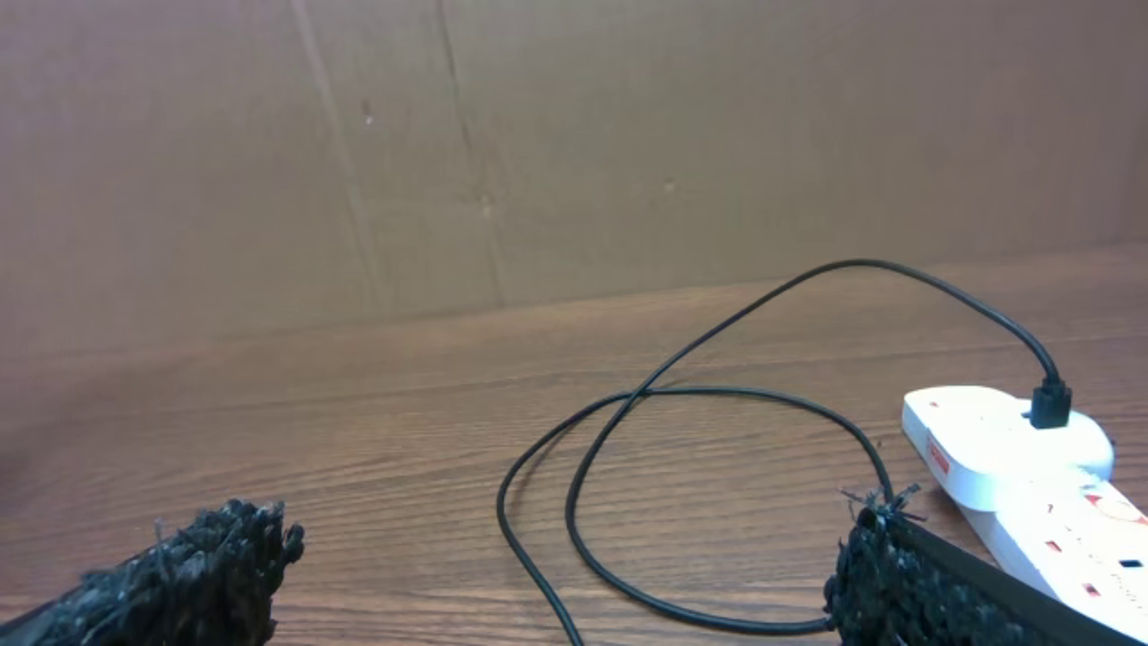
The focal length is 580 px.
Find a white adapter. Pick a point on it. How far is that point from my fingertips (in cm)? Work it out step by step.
Where the fingertips would meet: pixel (567, 534), depth ~ 9.5 cm
White adapter: pixel (1023, 474), depth ~ 26.1 cm
Ahead = object depth - fingertip depth = 26.1 - 9.5 = 16.6 cm
Right of the fingertips ~ 20.6 cm
Down from the fingertips ~ 3.5 cm
Distance = sqrt(ahead**2 + right**2 + down**2) = sqrt(16.6**2 + 20.6**2 + 3.5**2) = 26.7 cm
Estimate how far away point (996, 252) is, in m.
0.57
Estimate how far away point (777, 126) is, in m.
0.55
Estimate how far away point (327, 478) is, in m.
0.43
